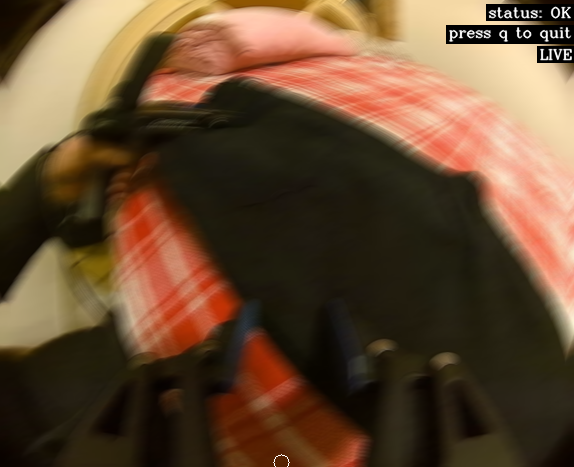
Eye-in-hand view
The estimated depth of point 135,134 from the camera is 0.14 m.
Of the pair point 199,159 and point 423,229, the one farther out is point 199,159.
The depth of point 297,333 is 0.11 m.
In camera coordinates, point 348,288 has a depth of 0.12 m.
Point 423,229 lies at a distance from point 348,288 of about 0.07 m.
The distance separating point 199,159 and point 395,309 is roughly 0.19 m.
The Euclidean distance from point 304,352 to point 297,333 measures 0.01 m.
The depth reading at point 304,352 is 0.11 m.
